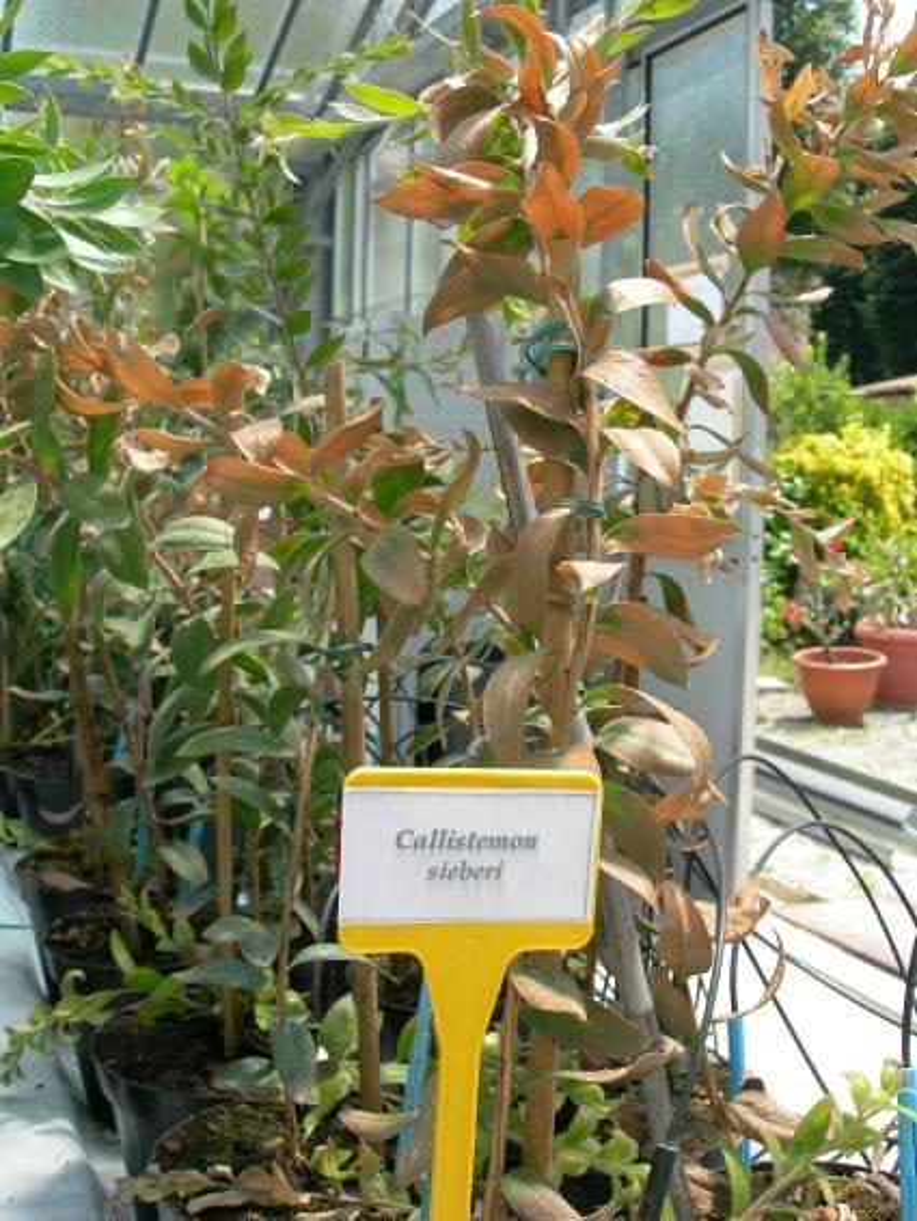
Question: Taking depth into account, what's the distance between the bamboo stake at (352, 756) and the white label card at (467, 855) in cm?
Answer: 27.8 centimeters

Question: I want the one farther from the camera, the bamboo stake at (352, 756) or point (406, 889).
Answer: the bamboo stake at (352, 756)

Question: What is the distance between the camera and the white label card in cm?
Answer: 93.1 centimeters

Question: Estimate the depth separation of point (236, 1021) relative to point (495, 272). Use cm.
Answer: 35.4 centimeters

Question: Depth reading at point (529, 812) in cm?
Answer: 93.6 centimeters

